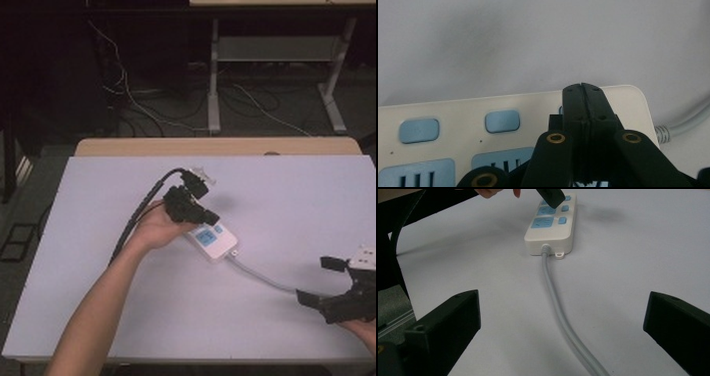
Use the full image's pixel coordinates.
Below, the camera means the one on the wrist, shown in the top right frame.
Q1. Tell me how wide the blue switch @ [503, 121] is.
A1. Something like 0.012 meters.

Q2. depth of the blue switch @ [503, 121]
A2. Close to 0.126 meters.

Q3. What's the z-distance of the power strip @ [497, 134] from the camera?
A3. Roughly 0.124 meters from the viewpoint.

